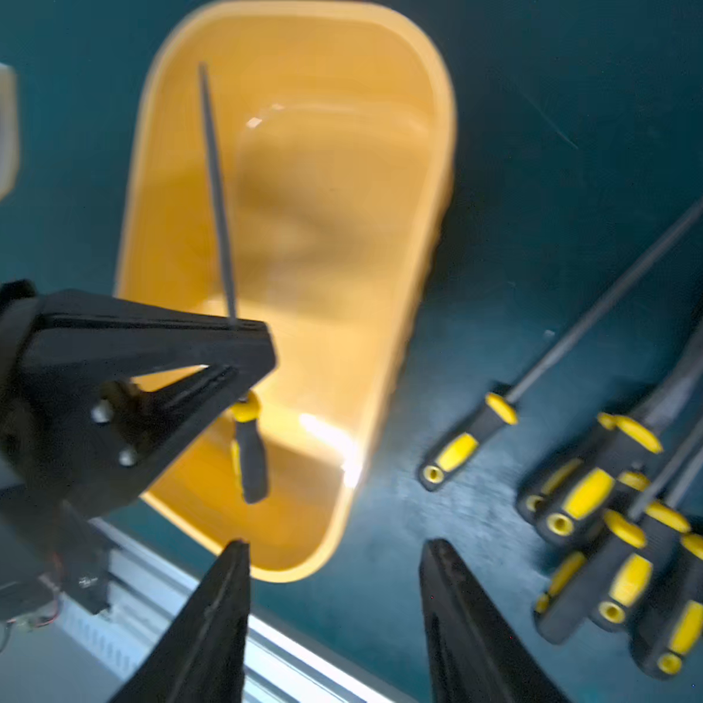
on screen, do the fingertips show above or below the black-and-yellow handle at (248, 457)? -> below
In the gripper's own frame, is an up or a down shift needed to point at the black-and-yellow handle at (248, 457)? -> down
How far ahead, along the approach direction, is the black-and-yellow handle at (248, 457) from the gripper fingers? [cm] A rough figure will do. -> about 7 cm
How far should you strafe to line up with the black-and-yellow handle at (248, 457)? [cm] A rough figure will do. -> 3 cm left
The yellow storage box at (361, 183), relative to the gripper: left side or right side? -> right
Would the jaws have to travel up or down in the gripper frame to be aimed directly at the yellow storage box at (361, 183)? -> up
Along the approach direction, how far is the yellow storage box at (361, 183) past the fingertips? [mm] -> about 182 mm
